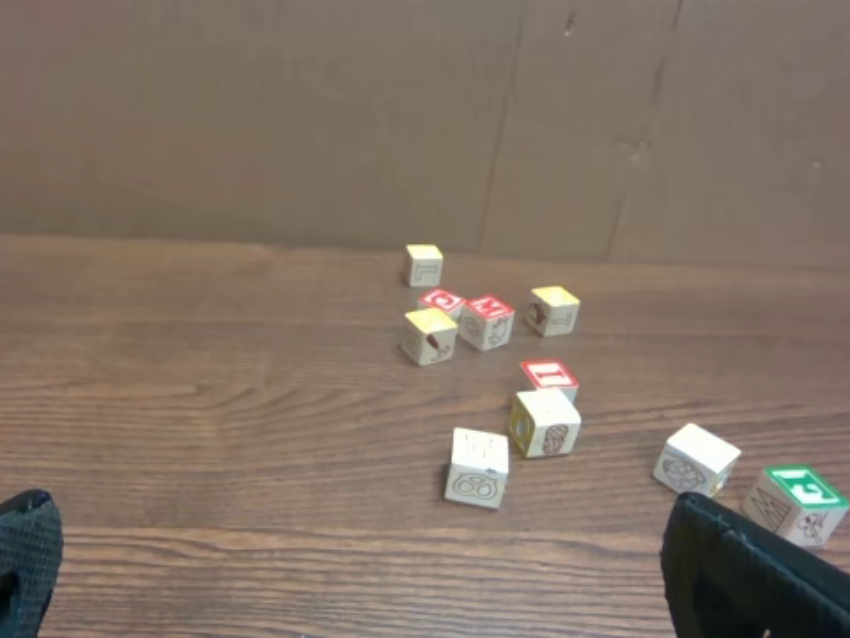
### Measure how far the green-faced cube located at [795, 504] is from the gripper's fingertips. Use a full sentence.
The straight-line distance between the gripper tips and the green-faced cube located at [795, 504] is 31.1 cm.

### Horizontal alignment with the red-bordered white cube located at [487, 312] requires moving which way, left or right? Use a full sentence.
Aligning the TCP with the red-bordered white cube located at [487, 312] requires a shift to the right.

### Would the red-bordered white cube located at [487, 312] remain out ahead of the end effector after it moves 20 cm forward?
yes

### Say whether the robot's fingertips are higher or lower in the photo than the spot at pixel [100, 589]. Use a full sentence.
In the photo, the robot's fingertips appear higher than the spot at pixel [100, 589].

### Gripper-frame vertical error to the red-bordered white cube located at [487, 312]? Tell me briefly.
The gripper should go 11.9 cm down.

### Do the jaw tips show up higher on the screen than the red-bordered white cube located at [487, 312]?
No.

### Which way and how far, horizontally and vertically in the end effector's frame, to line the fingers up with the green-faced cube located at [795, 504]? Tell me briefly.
You'd move 23.0 cm right and 14.3 cm down.

